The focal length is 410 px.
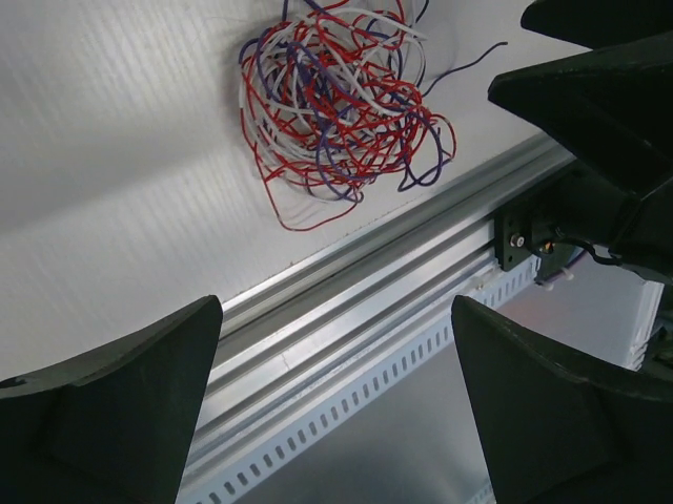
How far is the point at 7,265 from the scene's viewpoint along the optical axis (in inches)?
7.29

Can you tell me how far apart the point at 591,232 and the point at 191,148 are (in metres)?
0.352

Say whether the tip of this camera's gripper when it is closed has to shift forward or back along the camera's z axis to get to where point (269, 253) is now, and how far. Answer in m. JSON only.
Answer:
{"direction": "forward", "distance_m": 0.110}

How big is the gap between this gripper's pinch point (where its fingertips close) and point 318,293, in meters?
0.147

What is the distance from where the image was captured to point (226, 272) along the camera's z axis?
24.7 centimetres

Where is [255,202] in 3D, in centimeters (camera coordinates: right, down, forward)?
(-4.9, -3.3, 24.1)

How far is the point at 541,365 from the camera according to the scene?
0.085 meters

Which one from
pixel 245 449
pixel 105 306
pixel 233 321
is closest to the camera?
pixel 105 306

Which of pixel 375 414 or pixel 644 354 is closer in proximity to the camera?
pixel 375 414

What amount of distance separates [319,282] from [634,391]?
0.235 metres

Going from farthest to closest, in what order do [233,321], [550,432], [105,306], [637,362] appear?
[637,362], [233,321], [105,306], [550,432]

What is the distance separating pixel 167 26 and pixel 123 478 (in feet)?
0.606

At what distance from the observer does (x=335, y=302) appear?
1.004ft

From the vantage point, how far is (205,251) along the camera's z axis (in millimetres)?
235

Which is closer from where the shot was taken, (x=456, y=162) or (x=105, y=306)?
(x=105, y=306)

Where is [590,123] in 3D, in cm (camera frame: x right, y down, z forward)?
(10.5, -5.6, 17.0)

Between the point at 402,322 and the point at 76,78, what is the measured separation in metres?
0.279

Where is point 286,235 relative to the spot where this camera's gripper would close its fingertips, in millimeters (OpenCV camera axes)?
(-31, -32, 112)

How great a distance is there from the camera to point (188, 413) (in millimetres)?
120

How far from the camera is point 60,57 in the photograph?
0.554ft

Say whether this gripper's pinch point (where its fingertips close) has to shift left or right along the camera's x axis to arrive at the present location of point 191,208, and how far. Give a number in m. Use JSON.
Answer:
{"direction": "left", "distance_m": 0.078}

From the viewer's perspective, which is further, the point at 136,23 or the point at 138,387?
the point at 136,23

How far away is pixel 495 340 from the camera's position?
0.358 feet

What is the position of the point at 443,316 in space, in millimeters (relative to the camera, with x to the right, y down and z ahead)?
(98, 54, 387)

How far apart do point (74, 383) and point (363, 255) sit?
0.245m

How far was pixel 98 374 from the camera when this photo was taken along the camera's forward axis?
79mm

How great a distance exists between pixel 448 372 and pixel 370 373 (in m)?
0.116
